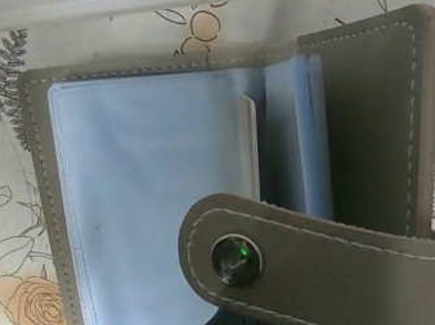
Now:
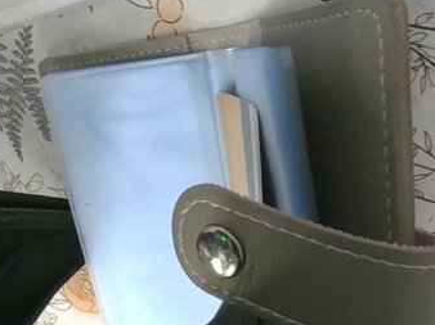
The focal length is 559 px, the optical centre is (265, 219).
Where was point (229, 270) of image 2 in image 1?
moved
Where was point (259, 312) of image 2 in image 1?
on the gripper
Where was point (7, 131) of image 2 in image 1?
out of view
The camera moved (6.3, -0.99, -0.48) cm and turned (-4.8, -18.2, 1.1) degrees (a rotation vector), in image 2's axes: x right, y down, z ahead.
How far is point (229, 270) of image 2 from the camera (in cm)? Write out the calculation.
In image 1: it moved, so can't triangulate
Estimated depth ≈ 9.9 cm
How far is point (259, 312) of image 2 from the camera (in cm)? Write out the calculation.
In image 1: it moves with the camera, so can't triangulate
Estimated depth ≈ 10.0 cm
